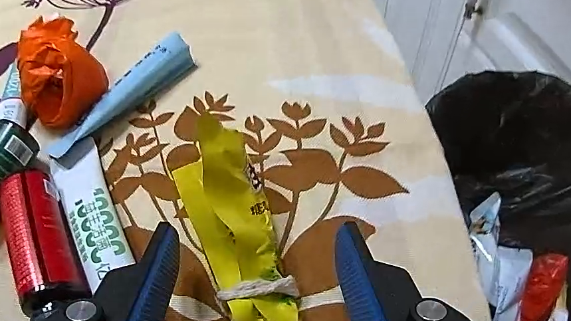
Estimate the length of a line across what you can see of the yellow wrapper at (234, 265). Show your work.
True size ~ 2.2 cm
Opposite edges: (210, 273), (278, 252)
Size in pixels = sqrt((278 - 210)**2 + (273 - 252)**2) = 71 px
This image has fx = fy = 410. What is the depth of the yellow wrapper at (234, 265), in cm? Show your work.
Distance from the camera = focal length * true size / size in pixels = 410 * 2.2 / 71 = 12.7 cm
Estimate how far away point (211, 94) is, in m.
0.19
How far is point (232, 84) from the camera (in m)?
0.20
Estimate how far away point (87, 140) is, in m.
0.17
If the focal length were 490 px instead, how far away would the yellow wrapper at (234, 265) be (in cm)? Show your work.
Distance from the camera = focal length * true size / size in pixels = 490 * 2.2 / 71 = 15.2 cm
